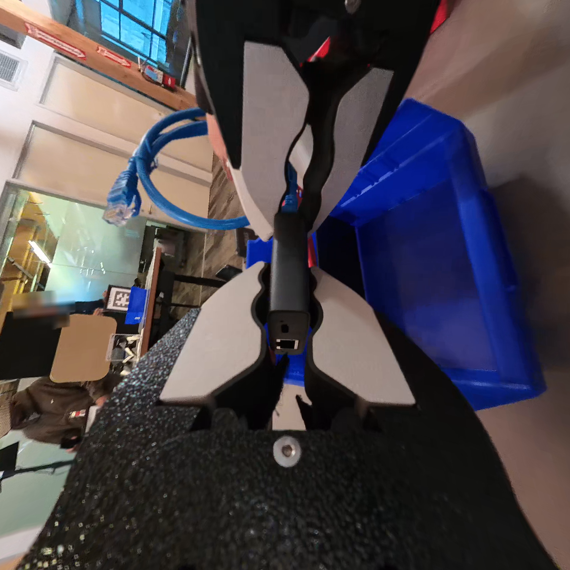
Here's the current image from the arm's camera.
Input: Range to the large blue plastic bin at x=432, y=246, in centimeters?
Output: 25 cm
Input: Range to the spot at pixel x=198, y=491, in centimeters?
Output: 4 cm
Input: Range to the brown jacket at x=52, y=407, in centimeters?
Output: 179 cm
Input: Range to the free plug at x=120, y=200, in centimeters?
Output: 13 cm
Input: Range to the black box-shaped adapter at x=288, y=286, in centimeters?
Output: 10 cm
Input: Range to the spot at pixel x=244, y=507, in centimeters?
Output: 4 cm
